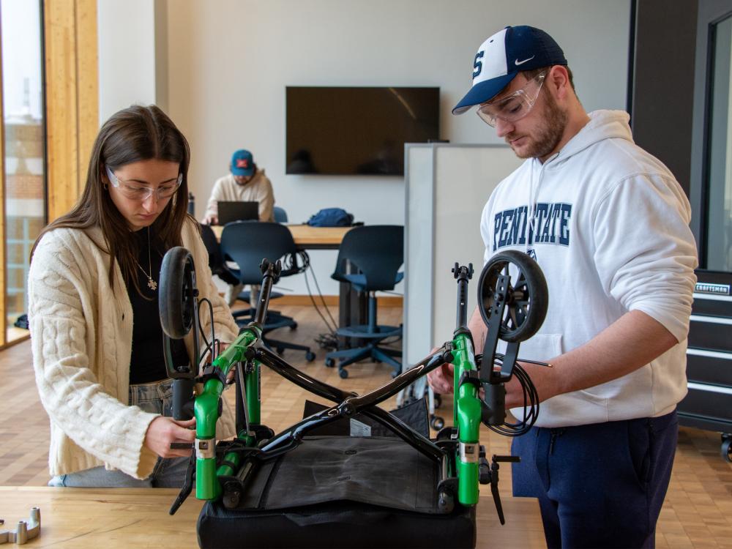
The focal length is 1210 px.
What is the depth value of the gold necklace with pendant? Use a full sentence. The gold necklace with pendant is at a depth of 3.04 m.
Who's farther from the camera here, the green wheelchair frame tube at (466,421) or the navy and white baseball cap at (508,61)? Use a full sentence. Of the green wheelchair frame tube at (466,421) and the navy and white baseball cap at (508,61), the more remote from the camera is the navy and white baseball cap.
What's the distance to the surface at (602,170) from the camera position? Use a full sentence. In this image, the depth of the surface at (602,170) is roughly 2.70 m.
